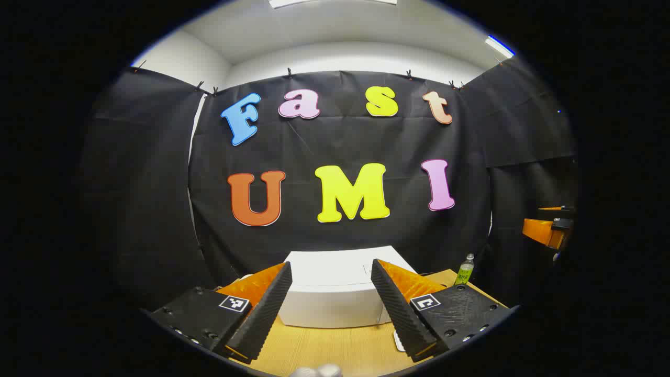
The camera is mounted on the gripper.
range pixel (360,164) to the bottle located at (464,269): 0.695 metres.
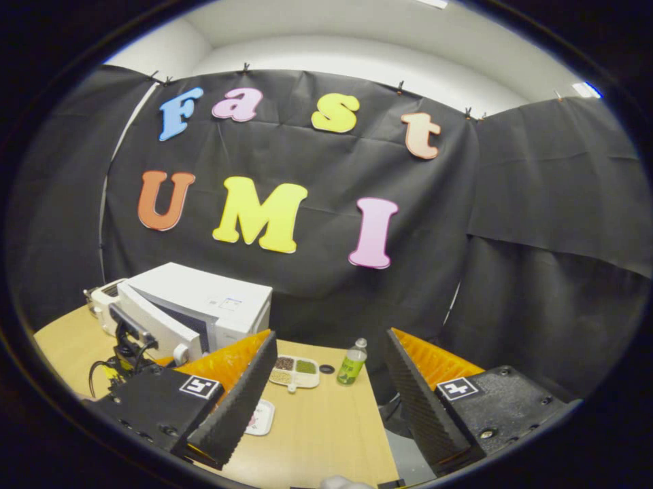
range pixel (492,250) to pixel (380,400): 1.180 metres.
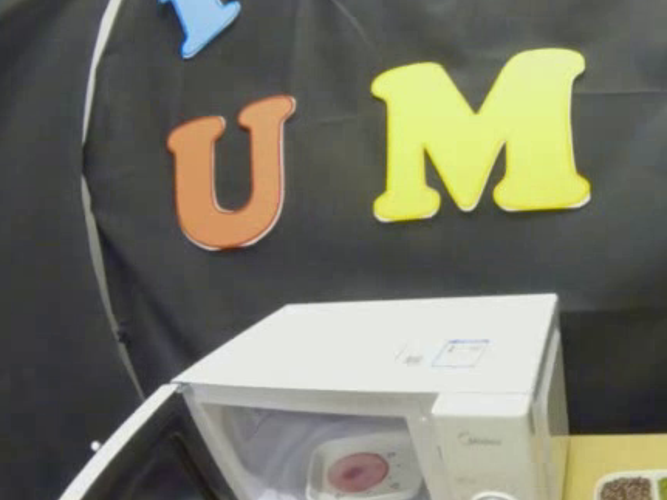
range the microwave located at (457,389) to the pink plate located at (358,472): 0.295 metres.
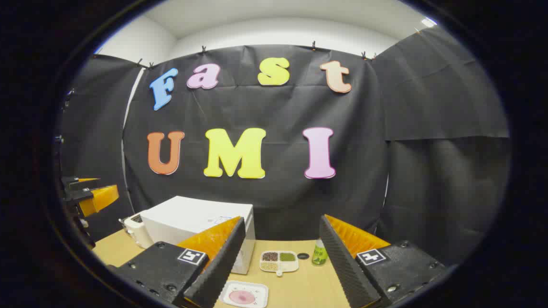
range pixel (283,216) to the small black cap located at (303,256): 0.313 metres.
